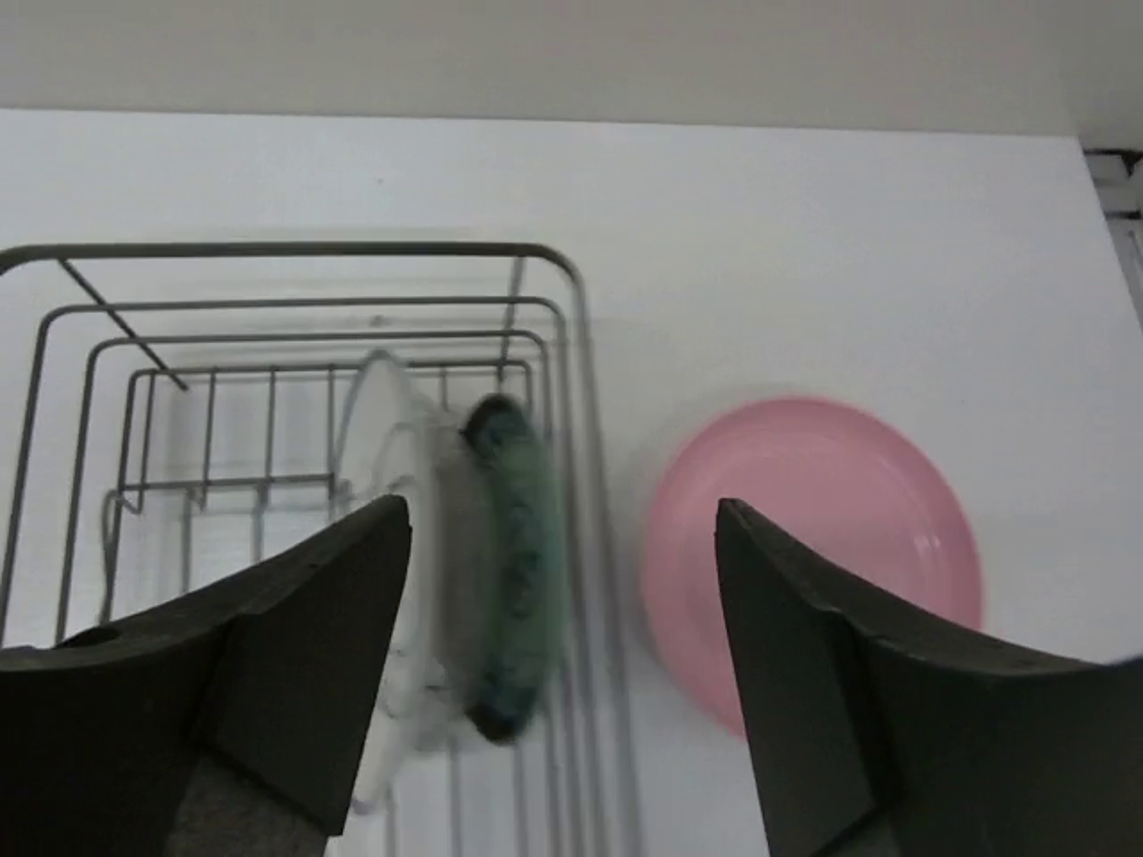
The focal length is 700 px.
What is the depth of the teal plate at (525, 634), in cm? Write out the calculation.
Physical span ~ 12.5 cm
Opposite edges: (511, 398), (518, 734)
Apparent span = sqrt((518 - 511)**2 + (734 - 398)**2) = 336 px
Depth = focal length * physical span / apparent span = 700 * 12.5 / 336 = 26.0 cm
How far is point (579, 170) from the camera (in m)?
0.463
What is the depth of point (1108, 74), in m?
0.469
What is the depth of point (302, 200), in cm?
43.0
